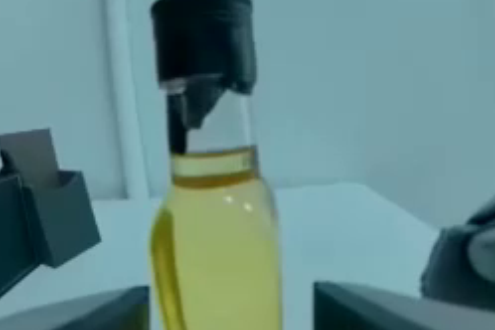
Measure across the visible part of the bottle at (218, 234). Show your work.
True span ~ 3.7 cm
Edge pixels: (151, 239), (276, 231)
Apparent span = sqrt((276 - 151)**2 + (239 - 231)**2) = 125 px
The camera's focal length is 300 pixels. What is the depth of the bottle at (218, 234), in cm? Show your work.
Distance from the camera = focal length * true span / apparent span = 300 * 3.7 / 125 = 8.9 cm
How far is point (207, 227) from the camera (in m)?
0.081
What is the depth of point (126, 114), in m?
0.547
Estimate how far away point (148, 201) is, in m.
0.538
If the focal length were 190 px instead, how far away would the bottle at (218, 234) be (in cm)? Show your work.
Distance from the camera = focal length * true span / apparent span = 190 * 3.7 / 125 = 5.6 cm
